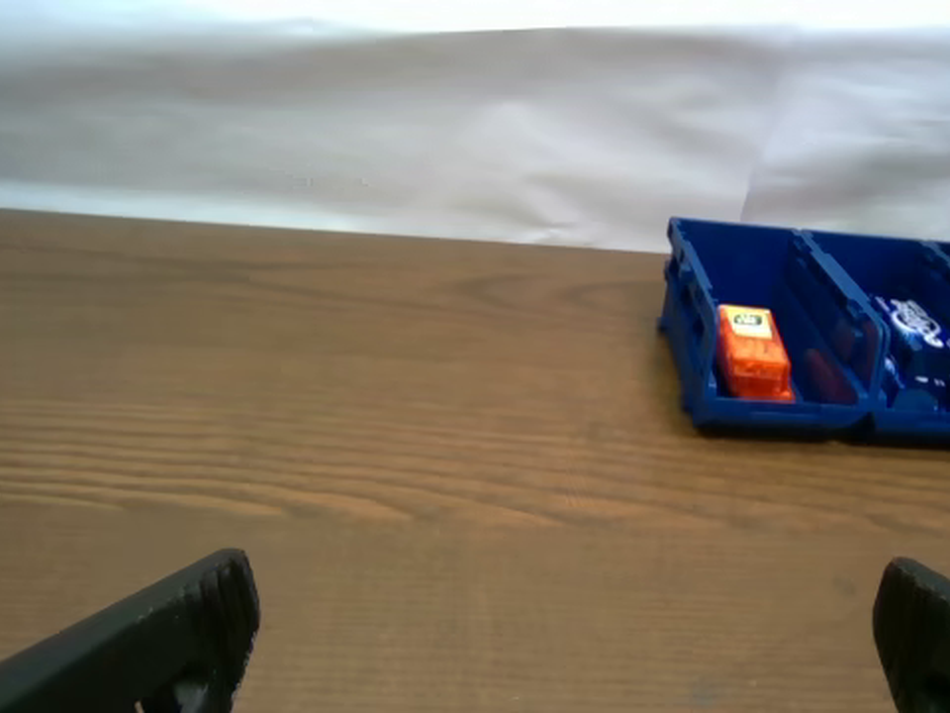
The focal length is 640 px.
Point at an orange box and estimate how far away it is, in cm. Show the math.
Location: (753, 355)
Opposite edges: (717, 353), (786, 353)
Span in pixels = 786 - 717 = 69 px
Real span ≈ 4.2 cm
Depth = focal length · real span / span in pixels = 640 · 4.2 / 69 = 39.0 cm
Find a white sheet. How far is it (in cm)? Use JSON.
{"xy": [483, 119], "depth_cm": 56.2}
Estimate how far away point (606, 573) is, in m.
0.302
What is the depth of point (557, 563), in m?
0.304
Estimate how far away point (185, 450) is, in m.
0.347
